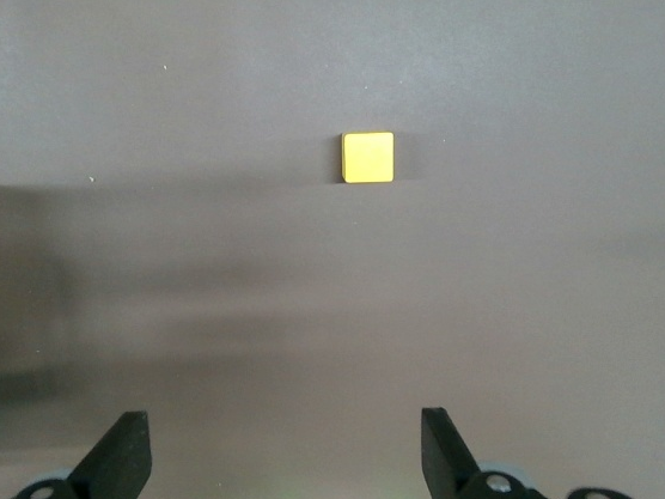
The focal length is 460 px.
Tell me the distance from the viewpoint to the block near <367, 157>. Give it in centimeters. 47.6 cm.
The point at <553, 99> is it farther from camera than the point at <310, 484>? Nope.
What is the distance between the block near <367, 157> and the point at <139, 407>, measured point to point, in centimeters? 43.2 cm.
what's the real distance the point at <310, 484> to the point at <585, 49>
Give it in centimeters. 62.7 cm.
The point at <139, 407> — depth, in centimeters? 59.2 cm.
Distance to the point at <337, 274> exceeds distance to the point at <368, 147> by how much, in centimeters? 7.9 cm.
